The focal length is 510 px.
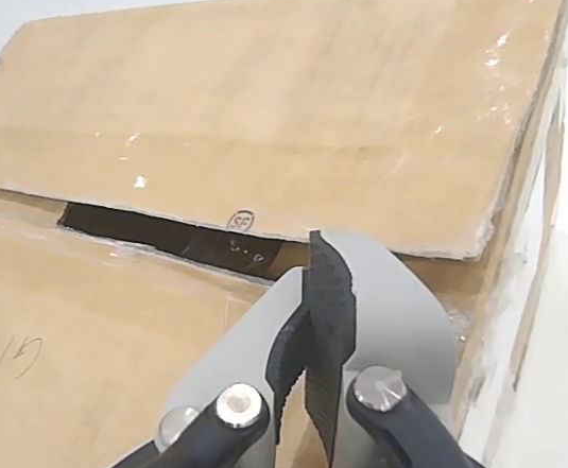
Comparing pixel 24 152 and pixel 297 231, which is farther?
pixel 24 152

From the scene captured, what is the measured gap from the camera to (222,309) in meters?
0.16

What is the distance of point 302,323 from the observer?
110 mm

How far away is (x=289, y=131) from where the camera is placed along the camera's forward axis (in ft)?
0.61

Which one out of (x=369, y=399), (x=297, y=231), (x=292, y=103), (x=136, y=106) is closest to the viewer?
(x=369, y=399)

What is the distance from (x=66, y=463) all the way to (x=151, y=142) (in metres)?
0.12

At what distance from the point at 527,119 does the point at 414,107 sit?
36 mm

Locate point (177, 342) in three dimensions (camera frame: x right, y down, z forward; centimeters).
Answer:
(-3.5, 3.5, 16.2)

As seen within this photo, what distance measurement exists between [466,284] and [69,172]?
172 millimetres

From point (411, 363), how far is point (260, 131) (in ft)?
0.40

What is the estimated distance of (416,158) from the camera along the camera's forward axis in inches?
6.12

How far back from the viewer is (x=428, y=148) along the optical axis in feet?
0.51

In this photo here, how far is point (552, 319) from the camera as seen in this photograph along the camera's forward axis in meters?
0.27

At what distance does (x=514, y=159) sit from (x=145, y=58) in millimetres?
178

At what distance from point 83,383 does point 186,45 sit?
155 millimetres

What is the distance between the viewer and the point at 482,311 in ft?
0.42

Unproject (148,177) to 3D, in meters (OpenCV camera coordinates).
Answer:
(-0.054, -0.021, 0.204)

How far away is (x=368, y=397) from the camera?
0.08 meters

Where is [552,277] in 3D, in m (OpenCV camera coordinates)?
(0.151, 0.025, 0.278)

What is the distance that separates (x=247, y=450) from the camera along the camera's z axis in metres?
0.08

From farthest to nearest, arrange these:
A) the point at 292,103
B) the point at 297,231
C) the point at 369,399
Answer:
the point at 292,103
the point at 297,231
the point at 369,399

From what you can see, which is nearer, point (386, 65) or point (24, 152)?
point (386, 65)

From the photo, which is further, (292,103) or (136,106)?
(136,106)
